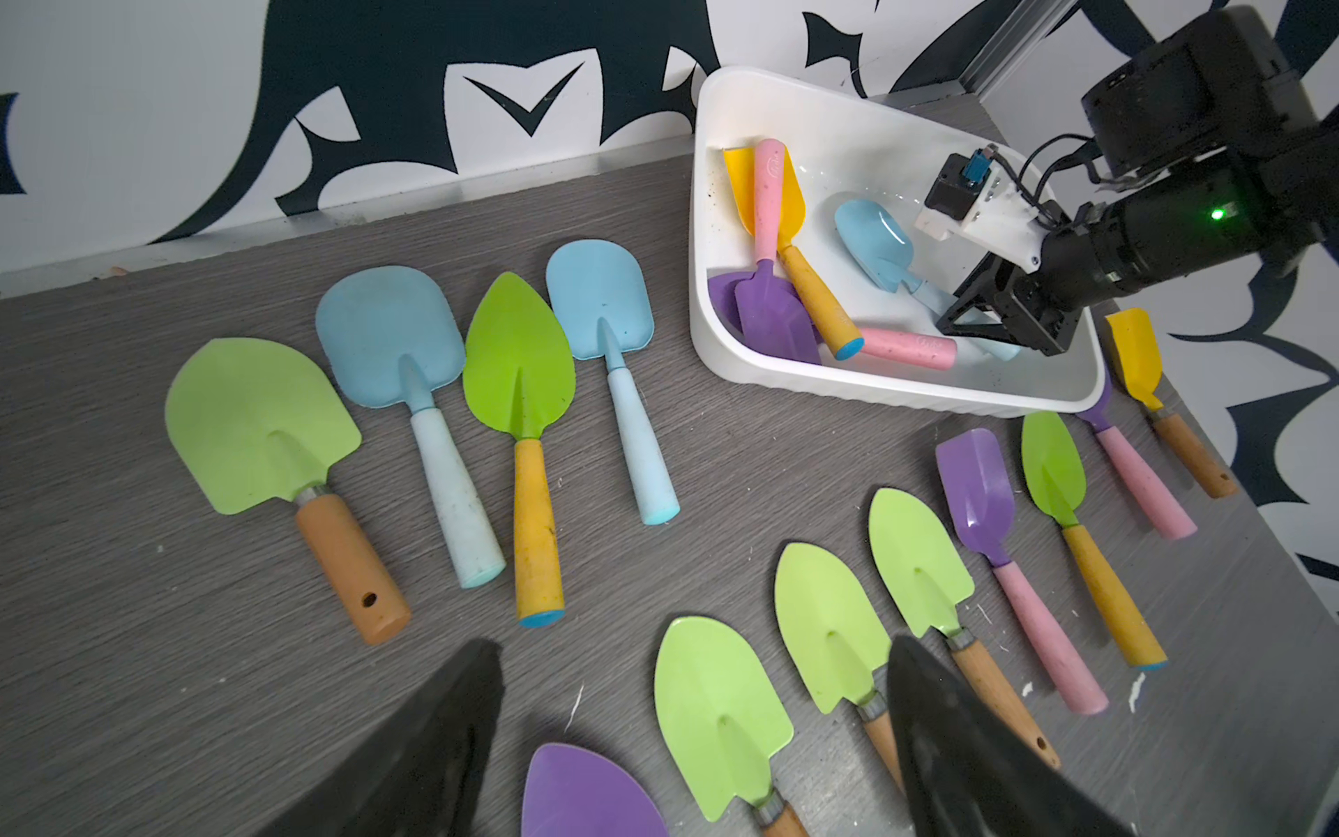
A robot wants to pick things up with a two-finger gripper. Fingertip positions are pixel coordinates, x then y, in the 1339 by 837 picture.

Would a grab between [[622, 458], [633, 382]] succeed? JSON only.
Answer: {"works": false, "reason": "too_narrow"}

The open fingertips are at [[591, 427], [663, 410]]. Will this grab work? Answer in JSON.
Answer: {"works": true}

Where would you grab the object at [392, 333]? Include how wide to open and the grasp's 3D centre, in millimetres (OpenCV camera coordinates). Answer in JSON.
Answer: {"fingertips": [[490, 446], [575, 437]], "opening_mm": 53, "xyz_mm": [-98, 24, 305]}

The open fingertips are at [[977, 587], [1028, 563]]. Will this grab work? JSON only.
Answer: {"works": true}

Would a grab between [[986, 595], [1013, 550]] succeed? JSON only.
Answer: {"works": true}

